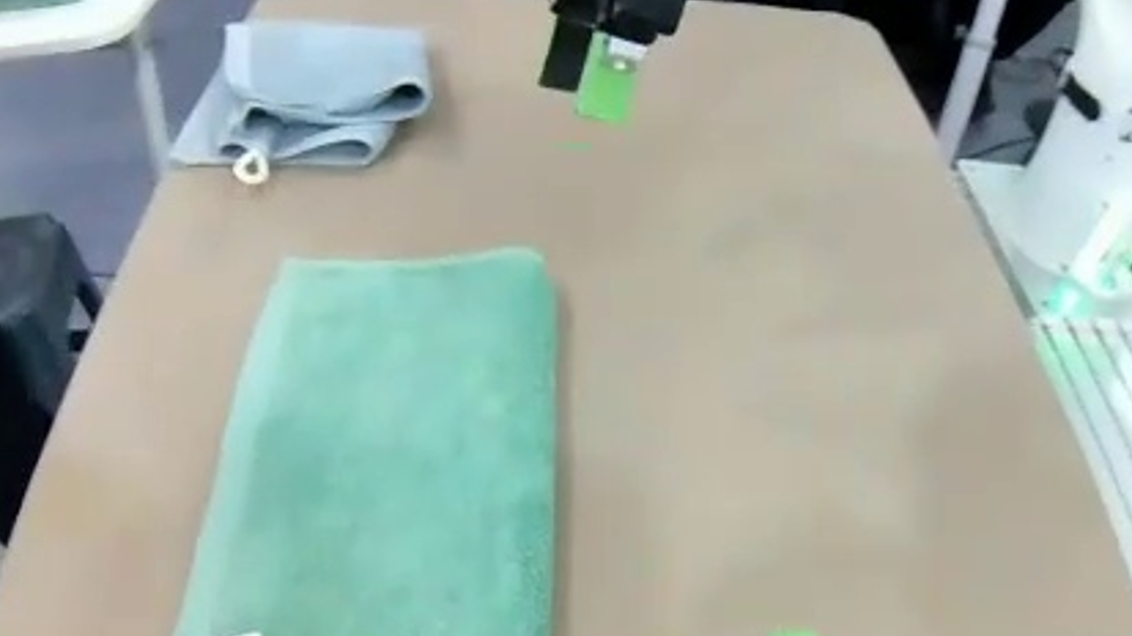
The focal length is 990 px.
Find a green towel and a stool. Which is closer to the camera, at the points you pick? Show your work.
Green towel: at (382, 503), depth ~ 49.0 cm
Stool: at (23, 261), depth ~ 128.5 cm
Depths: 49.0 < 128.5
Closer to the camera: green towel
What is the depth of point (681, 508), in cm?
50.3
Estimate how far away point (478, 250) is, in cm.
62.6
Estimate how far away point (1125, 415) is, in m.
0.774
